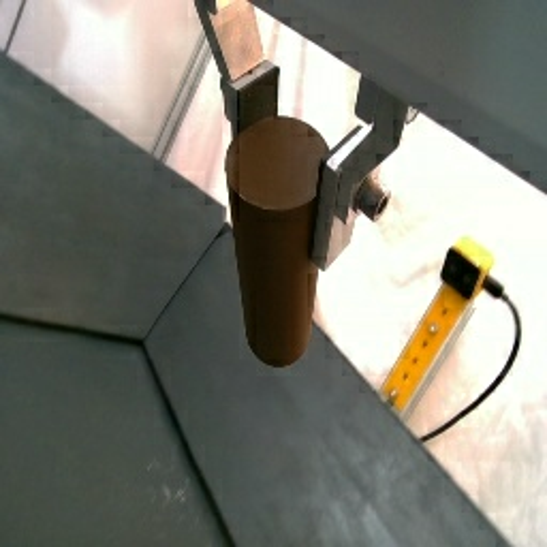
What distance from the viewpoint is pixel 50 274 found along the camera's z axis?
36.5 cm

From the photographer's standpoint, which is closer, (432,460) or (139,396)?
(432,460)

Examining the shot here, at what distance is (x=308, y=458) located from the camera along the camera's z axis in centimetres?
35.0

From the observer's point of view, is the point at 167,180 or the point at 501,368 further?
the point at 167,180

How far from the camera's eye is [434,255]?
19.62 inches

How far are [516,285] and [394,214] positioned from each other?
18.4cm

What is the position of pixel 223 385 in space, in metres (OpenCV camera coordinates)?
(-0.053, 0.100, 0.405)

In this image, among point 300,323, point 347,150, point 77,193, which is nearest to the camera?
point 347,150

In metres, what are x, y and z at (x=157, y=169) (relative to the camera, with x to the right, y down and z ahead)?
(-0.163, -0.118, 0.495)

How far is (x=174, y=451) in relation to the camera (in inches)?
14.08

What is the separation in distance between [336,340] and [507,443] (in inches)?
9.34

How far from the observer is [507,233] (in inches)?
17.64

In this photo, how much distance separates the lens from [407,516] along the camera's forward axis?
31.6 cm

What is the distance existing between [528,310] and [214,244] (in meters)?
0.45

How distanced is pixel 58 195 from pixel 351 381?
379mm

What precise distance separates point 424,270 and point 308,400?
0.25m

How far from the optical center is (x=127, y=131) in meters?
0.88

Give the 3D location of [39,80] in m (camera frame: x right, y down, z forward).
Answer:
(-0.259, -0.167, 0.377)

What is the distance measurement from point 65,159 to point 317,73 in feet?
1.60

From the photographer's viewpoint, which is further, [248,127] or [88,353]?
[88,353]

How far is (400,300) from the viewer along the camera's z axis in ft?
1.68

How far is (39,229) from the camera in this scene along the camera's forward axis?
1.183 ft

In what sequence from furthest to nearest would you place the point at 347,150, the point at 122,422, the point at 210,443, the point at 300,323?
the point at 210,443 > the point at 122,422 > the point at 300,323 > the point at 347,150
